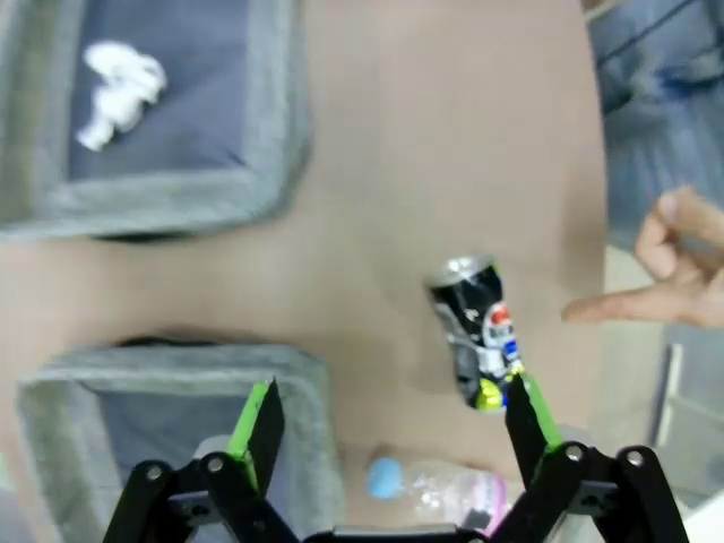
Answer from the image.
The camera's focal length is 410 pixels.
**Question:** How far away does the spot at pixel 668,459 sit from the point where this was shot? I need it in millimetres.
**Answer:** Approximately 1422 mm

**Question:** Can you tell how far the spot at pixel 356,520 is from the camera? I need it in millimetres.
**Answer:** Approximately 327 mm

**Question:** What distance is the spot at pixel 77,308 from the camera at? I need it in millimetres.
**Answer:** Approximately 280 mm

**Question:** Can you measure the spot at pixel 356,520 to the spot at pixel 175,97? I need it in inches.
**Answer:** Approximately 15.0 in

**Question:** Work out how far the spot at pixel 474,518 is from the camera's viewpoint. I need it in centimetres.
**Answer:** Approximately 28.0 cm

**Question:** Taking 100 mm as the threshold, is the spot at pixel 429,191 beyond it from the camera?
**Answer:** Yes

